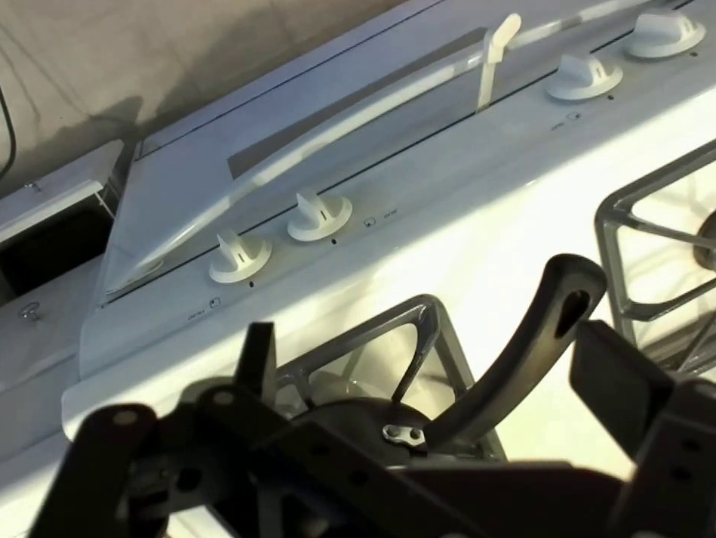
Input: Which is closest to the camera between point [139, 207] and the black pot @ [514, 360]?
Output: Closer: the black pot @ [514, 360]
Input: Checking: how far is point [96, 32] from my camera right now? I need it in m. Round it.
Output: Roughly 1.15 m.
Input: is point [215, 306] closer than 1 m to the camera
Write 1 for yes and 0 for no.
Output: 1
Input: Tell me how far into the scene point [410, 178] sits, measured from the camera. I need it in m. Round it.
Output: I'd say 0.48 m.
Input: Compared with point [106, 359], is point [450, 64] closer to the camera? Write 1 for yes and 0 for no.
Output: 0
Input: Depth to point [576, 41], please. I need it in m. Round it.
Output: The camera is 0.54 m from point [576, 41].
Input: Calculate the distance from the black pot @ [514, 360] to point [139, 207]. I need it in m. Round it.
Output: Just about 0.63 m.
